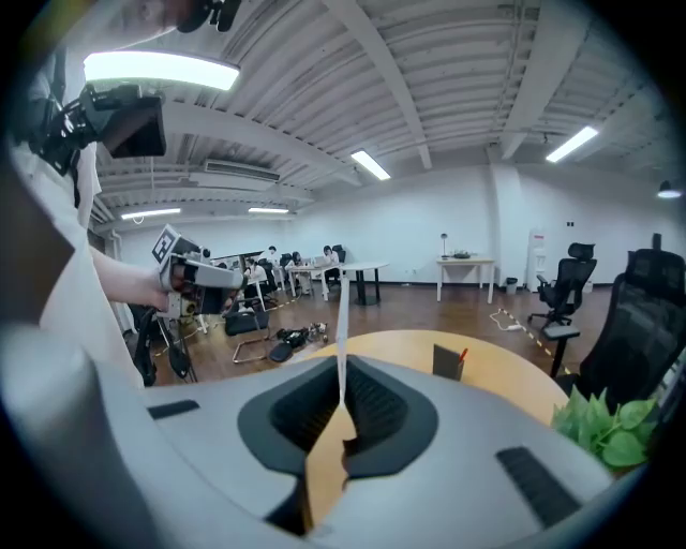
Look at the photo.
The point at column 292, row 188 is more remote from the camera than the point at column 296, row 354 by 227 cm.
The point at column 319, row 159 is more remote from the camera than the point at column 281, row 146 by 66 cm.
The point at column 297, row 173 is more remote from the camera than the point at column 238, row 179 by 94 cm.
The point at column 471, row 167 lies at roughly 250 cm from the camera.
